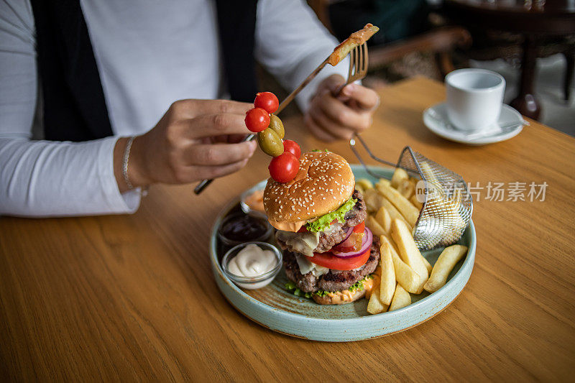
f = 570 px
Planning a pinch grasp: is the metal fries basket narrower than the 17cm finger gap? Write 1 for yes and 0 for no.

1

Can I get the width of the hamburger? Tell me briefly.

9.6cm, roughly.

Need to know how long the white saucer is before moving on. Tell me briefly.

14.9cm end to end.

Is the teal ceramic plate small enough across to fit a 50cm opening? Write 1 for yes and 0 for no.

1

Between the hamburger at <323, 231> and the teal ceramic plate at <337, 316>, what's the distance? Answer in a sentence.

That's roughly 8.9cm.

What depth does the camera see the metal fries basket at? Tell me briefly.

63.0cm or so.

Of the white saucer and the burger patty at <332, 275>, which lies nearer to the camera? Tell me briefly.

The burger patty, it seems.

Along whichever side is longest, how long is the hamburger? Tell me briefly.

Probably 16.1cm.

